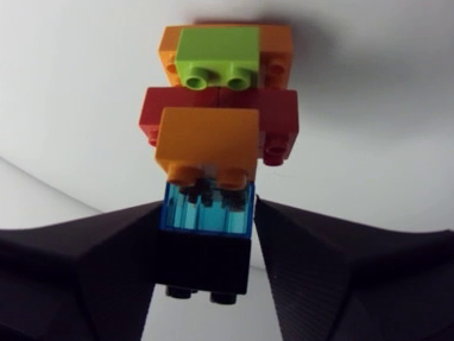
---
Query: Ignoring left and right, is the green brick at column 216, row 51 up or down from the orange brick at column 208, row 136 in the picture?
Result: up
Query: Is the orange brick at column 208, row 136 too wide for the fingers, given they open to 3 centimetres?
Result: no
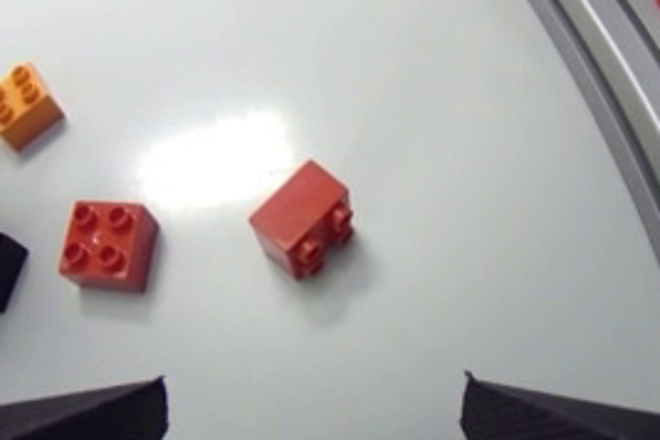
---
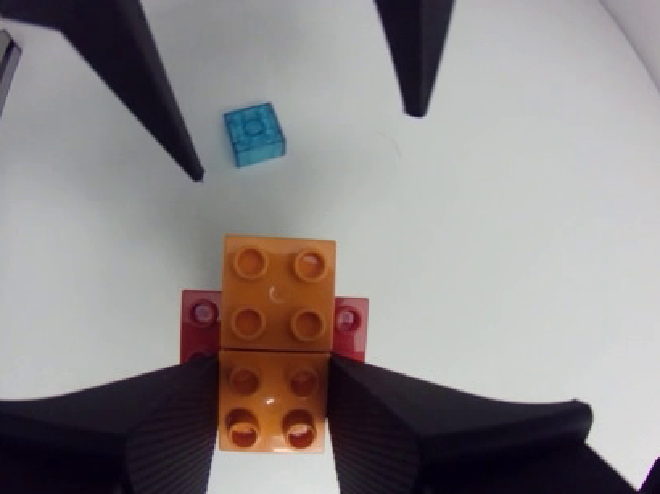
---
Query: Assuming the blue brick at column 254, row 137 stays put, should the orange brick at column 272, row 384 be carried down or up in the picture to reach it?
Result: up
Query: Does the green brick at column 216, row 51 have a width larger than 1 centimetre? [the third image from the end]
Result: yes
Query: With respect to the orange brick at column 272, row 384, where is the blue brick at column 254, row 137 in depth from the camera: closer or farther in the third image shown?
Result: farther
